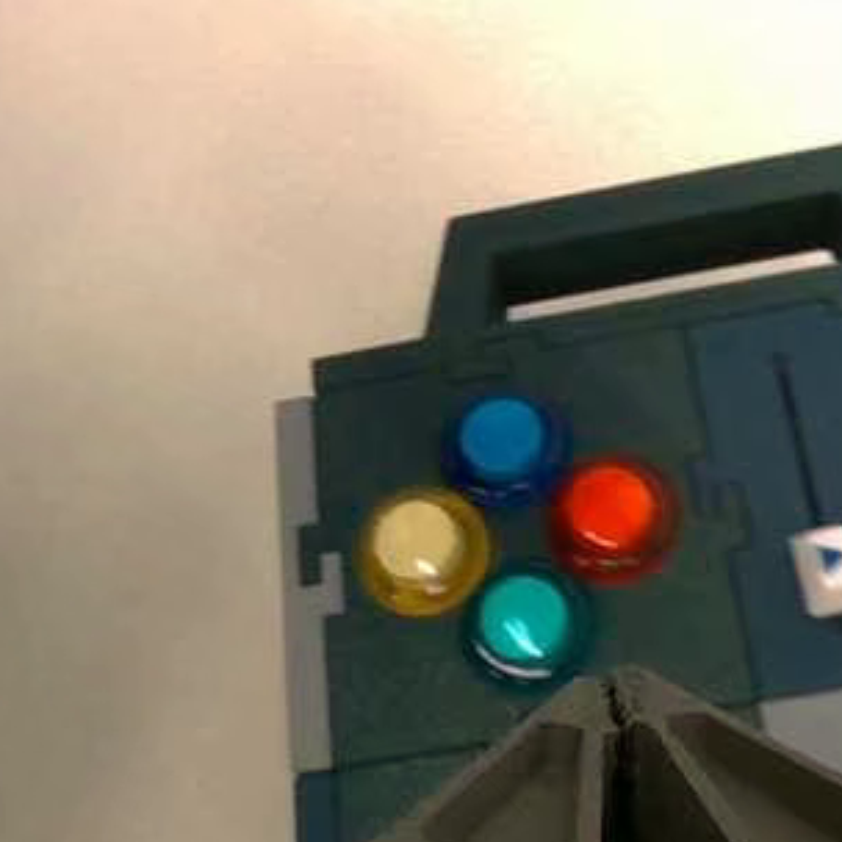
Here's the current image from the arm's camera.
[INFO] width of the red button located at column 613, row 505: 1 in.
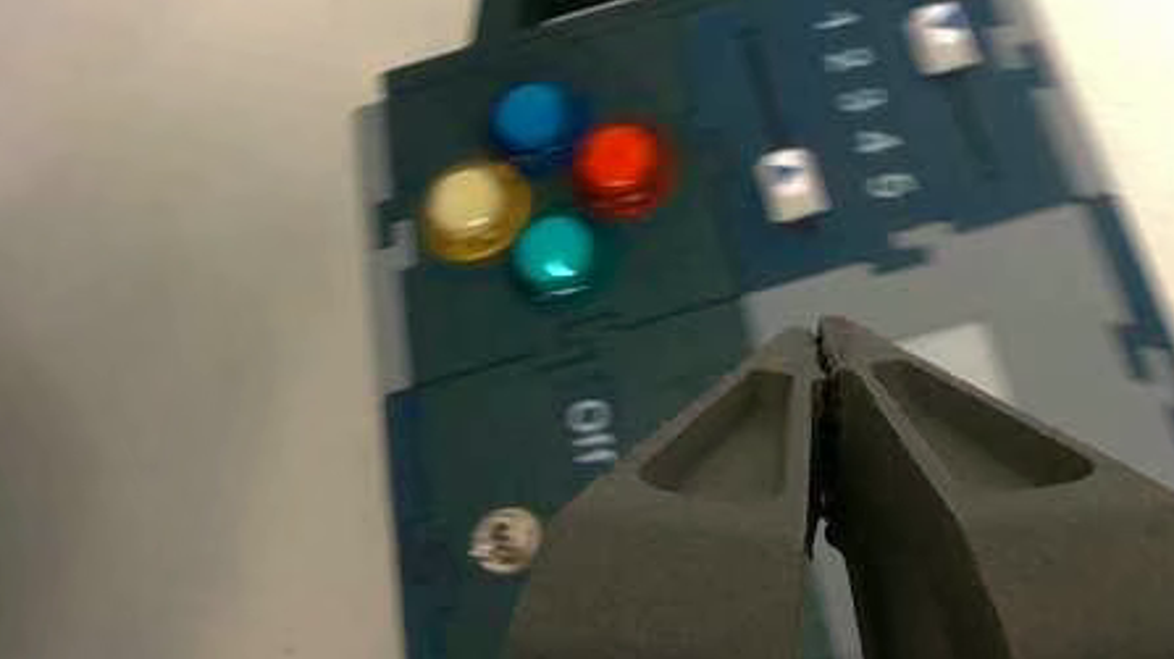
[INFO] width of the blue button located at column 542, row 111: 1 in.
